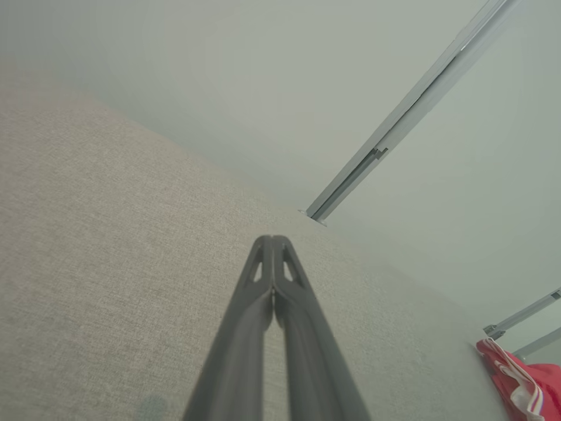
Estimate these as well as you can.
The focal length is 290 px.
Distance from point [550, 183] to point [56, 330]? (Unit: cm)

115.0 cm

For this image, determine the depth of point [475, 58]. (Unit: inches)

25.5 in

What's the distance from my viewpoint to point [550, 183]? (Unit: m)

0.819 m

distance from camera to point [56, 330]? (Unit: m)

0.156 m

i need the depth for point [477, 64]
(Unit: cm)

65.3 cm

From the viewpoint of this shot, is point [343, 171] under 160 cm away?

yes

